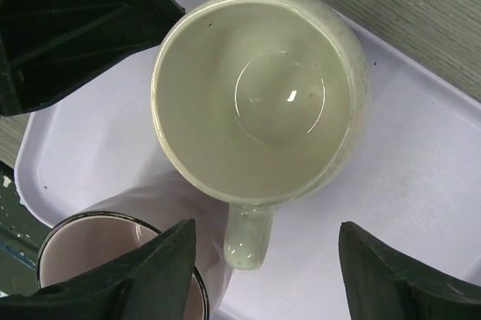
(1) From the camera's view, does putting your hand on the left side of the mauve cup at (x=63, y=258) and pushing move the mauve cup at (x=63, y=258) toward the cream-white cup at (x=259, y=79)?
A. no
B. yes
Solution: B
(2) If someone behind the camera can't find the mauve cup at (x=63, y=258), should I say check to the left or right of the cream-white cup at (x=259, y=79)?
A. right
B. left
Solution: B
